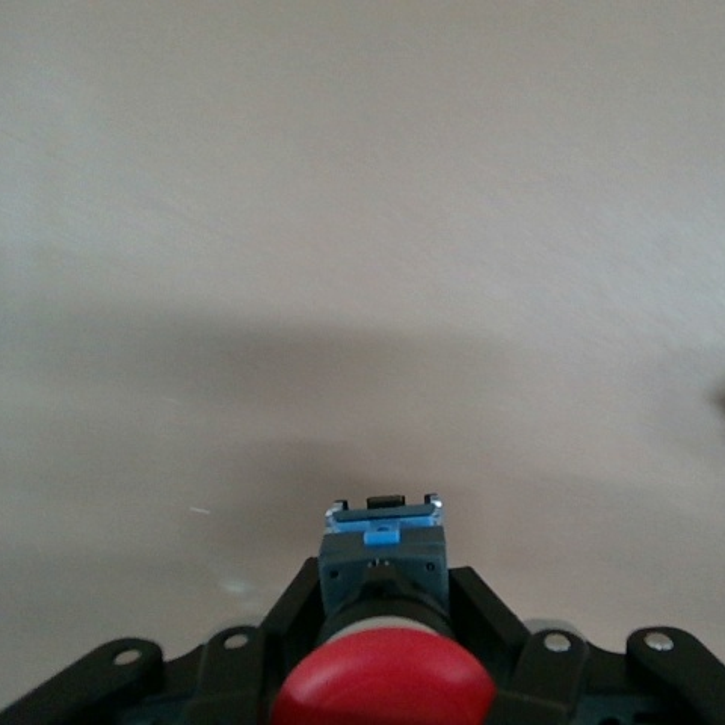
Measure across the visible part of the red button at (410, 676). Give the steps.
True span ≈ 3.5 cm
Edges: (289, 676), (490, 676)
Apparent span = 490 - 289 = 201 px
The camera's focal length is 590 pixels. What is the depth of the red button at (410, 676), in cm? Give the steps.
Depth = focal length × true span / apparent span = 590 × 3.5 / 201 = 10.3 cm
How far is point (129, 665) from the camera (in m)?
0.106
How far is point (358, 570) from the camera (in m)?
0.130
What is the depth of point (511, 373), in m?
0.252
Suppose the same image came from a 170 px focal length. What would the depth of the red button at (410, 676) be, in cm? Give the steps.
Depth = focal length × true span / apparent span = 170 × 3.5 / 201 = 3.0 cm
